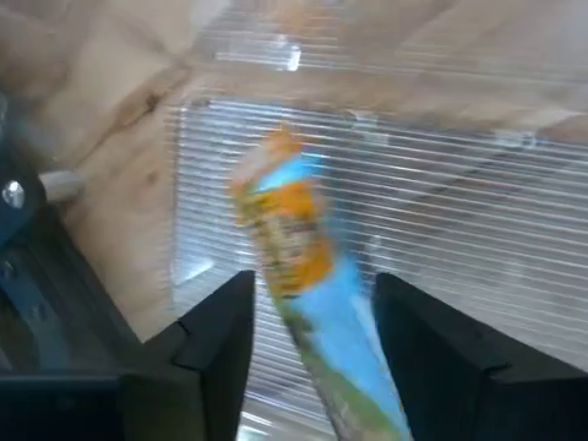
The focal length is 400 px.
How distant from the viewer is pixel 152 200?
6.46 inches

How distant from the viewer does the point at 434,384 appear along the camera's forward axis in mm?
74

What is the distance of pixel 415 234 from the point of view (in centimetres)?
13.6

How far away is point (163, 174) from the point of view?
0.522 feet

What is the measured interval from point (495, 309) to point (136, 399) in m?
0.130

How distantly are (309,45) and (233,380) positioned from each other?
10.5cm

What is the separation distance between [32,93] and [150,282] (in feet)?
0.316

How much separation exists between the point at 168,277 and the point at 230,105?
0.079m

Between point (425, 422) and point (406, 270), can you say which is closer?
point (425, 422)

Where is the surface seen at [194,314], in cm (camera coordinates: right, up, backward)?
(-2.0, -1.9, -7.8)

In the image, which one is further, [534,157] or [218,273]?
[218,273]

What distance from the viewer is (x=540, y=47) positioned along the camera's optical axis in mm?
114

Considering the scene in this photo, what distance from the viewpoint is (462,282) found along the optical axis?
0.446ft

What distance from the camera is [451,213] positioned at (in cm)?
13.1

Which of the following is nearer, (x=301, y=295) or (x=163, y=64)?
(x=301, y=295)

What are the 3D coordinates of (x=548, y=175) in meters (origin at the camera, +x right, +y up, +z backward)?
(0.076, 0.013, -0.120)

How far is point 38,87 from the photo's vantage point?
0.546ft

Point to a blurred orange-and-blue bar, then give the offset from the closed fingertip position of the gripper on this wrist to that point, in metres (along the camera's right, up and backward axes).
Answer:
[294, 245], offset (-0.007, 0.013, -0.007)
